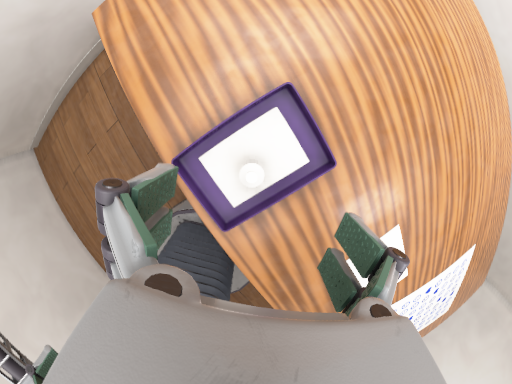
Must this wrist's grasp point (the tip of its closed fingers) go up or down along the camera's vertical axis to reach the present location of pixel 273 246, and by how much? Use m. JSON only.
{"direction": "down", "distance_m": 0.085}

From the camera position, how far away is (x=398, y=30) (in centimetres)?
22.3

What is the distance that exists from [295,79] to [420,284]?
0.720 metres

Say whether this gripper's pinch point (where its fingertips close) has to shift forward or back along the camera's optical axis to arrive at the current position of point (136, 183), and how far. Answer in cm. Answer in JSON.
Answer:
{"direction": "back", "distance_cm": 5.0}

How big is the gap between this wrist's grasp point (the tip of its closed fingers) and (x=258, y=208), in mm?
199

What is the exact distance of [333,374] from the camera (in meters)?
0.022

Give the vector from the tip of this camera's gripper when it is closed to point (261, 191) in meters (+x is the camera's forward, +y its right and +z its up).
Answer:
(0.204, 0.009, 0.022)

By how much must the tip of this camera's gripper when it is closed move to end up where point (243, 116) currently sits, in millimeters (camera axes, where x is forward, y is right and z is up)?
(163, -20, 139)

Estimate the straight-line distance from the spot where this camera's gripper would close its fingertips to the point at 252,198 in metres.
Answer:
0.208

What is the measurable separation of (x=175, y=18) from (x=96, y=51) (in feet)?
3.971

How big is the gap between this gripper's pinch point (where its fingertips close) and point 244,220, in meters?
0.194

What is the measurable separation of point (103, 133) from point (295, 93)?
4.272ft

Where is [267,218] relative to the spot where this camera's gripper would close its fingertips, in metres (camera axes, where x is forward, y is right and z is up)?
(0.224, 0.021, -0.026)

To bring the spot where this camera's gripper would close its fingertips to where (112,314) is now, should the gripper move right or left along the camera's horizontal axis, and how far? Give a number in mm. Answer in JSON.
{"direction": "left", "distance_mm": 24}

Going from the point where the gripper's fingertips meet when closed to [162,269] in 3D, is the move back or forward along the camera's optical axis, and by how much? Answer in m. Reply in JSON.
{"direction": "back", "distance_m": 0.089}

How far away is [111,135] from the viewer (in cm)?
98.6

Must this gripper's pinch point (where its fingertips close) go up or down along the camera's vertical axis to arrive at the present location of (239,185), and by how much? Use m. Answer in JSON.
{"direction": "up", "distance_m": 0.032}

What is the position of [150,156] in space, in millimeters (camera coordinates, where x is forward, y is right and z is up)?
(1040, -627, 211)

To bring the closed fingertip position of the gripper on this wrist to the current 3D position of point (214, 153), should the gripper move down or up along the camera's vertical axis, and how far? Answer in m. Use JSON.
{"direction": "up", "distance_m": 0.083}

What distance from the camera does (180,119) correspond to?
292 mm
